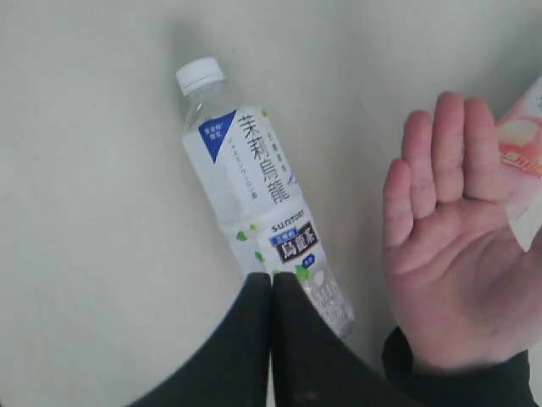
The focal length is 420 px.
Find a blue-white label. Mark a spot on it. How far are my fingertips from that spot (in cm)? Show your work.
Where the fingertips would meet: pixel (274, 304), depth ≈ 12.0 cm
Blue-white label: pixel (258, 191), depth ≈ 26.7 cm
Ahead = object depth - fingertip depth = 26.7 - 12.0 = 14.7 cm
Right of the fingertips ≈ -0.8 cm
Down from the fingertips ≈ -3.1 cm
Straight-line distance = sqrt(ahead^2 + right^2 + down^2) = sqrt(14.7^2 + (-0.8)^2 + (-3.1)^2) = 15.0 cm
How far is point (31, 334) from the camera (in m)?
0.31
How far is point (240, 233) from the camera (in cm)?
27.3
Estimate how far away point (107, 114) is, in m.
0.31
